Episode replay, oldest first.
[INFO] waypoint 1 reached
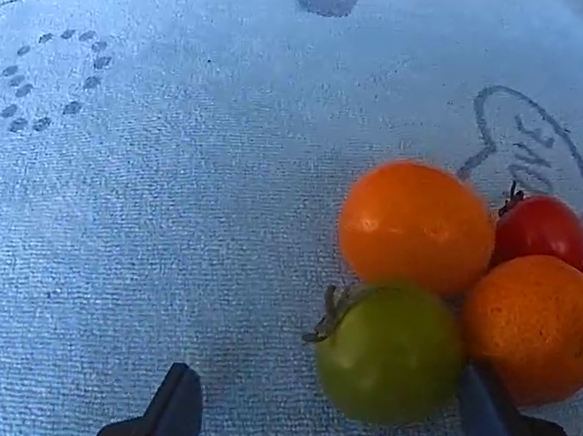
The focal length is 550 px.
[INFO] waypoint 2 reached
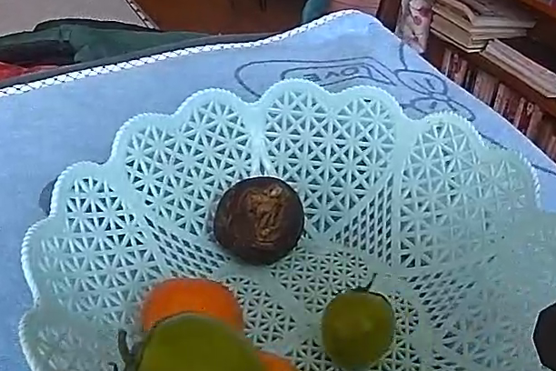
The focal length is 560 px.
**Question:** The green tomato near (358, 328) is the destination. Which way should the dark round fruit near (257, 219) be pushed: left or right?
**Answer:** Right

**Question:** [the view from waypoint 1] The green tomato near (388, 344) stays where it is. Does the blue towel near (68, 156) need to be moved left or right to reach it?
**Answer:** Right

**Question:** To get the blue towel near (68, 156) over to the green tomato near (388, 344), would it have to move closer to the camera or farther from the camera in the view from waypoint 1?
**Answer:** Closer

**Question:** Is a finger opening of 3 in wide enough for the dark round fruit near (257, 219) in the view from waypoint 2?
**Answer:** Yes

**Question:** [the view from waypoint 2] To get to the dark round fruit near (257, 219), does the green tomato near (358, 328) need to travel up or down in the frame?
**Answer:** Up

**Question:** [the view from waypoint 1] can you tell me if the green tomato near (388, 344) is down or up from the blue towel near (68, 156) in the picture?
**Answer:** Down

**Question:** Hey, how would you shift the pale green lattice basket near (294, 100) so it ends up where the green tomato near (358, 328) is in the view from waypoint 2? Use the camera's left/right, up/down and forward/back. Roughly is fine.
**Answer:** Right by 0 in / down by 4 in / back by 3 in

